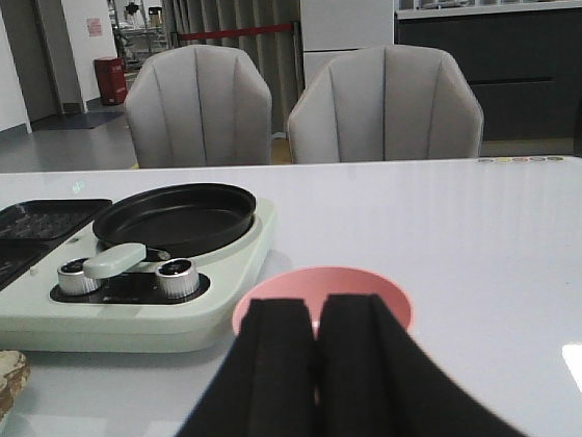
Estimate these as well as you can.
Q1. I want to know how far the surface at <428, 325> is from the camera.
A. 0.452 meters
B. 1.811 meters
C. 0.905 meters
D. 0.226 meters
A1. A

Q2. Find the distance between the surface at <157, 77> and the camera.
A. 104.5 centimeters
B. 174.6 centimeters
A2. B

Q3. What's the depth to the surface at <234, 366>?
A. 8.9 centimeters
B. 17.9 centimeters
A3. A

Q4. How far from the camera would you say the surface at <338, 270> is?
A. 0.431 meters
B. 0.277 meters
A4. A

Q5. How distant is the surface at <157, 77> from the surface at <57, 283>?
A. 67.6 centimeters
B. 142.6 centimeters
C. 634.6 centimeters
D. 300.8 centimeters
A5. B

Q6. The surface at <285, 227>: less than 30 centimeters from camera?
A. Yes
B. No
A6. B

